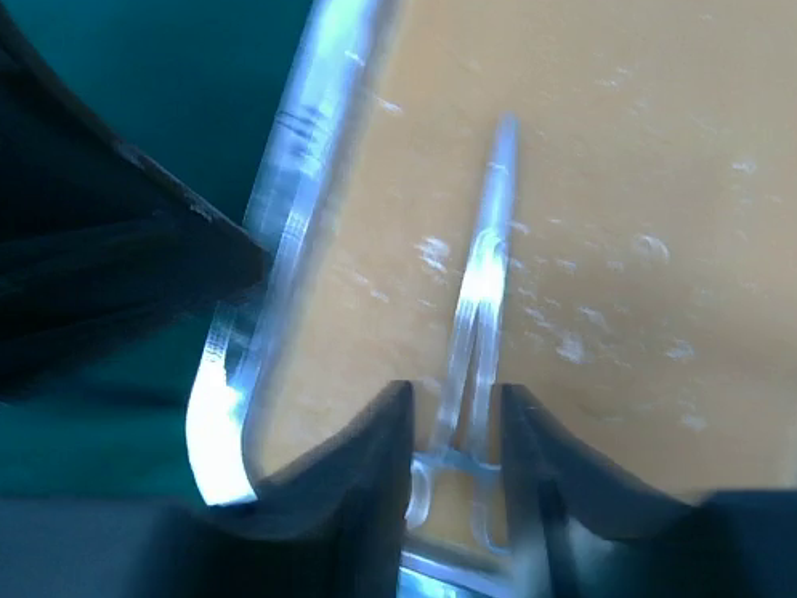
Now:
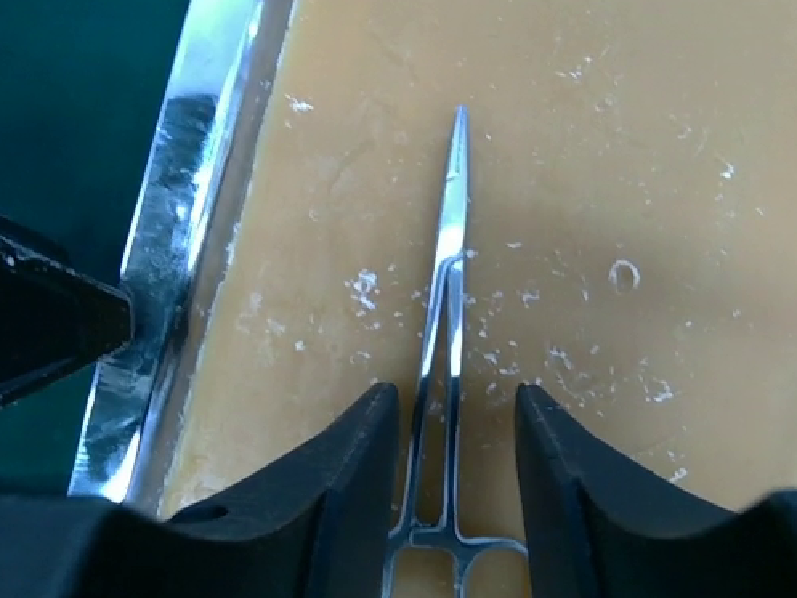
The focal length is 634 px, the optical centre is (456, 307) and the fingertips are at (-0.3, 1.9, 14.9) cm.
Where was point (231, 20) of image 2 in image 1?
[339, 42]
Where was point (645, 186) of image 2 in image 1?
[671, 174]
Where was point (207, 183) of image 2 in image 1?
[316, 167]
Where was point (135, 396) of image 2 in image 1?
[258, 327]
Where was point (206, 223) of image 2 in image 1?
[313, 196]
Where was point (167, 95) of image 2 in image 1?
[290, 99]
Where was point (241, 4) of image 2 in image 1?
[347, 30]
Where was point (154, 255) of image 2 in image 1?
[276, 218]
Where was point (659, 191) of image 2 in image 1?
[683, 180]
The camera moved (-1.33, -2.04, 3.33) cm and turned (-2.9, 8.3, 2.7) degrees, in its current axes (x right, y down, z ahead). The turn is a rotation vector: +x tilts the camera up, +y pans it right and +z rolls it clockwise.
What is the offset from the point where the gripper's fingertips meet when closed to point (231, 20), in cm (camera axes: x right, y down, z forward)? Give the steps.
Match in image 1: (339, 42)
Lens distortion: small, but there's too little parallax to triangulate reliably
Depth by eye: about 13.8 cm
Right of the camera = (x - centre x) * depth / focal length = (231 - 456) * 13.8 / 634 = -4.9 cm
Down from the camera = (y - centre y) * depth / focal length = (20 - 307) * 13.8 / 634 = -6.2 cm
From the fingertips = (right, down, depth) - fingertips = (-4.9, -6.2, 13.8) - (-0.3, 1.9, 14.9) = (-4.6, -8.1, -1.1) cm
Between the fingers? no
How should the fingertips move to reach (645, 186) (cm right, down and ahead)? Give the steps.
Match in image 1: (671, 174)
Lens distortion: small
Corrected for the turn = (671, 174) rotated by (2.9, -8.3, -2.7) degrees = (568, 138)
Shift in x = 568 - 645 = -77 px
Pixels from centre = 568 - 456 = 112 px
Depth = (focal length * move right - pixels from centre * move ahead) / shift = (634 * (-1.33) - 112 * 3.33) / (-77) = (-843.22 - 372.96) / (-77) = -1216.18 / (-77) = 15.8 cm
Right of the camera = (x - centre x) * depth / focal length = (645 - 456) * 15.8 / 634 = 4.7 cm
Down from the camera = (y - centre y) * depth / focal length = (186 - 307) * 15.8 / 634 = -3.0 cm
From the fingertips = (right, down, depth) - fingertips = (4.7, -3.0, 15.8) - (-0.3, 1.9, 14.9) = (5.0, -4.9, 0.9) cm
Between the fingers? no
